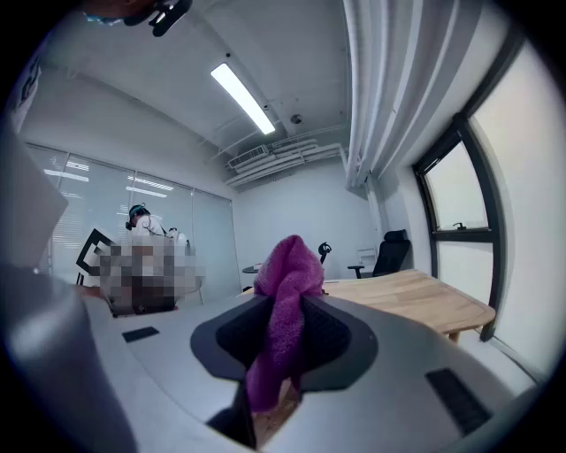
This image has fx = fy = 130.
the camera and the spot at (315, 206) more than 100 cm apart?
yes

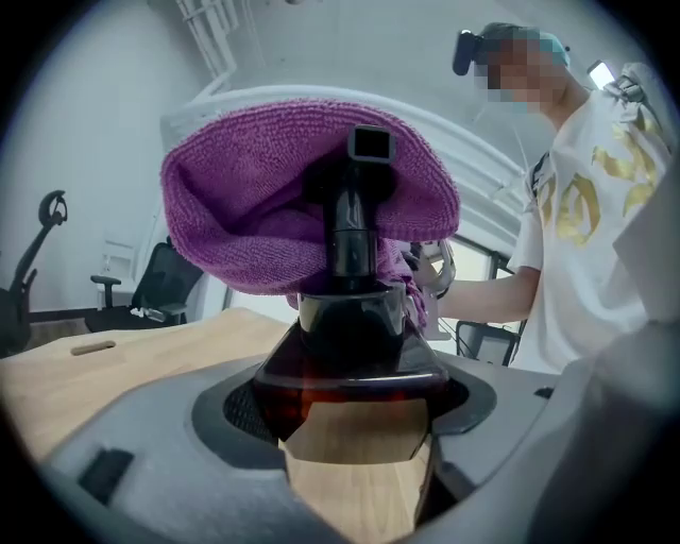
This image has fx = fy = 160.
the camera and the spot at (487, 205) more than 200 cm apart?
no

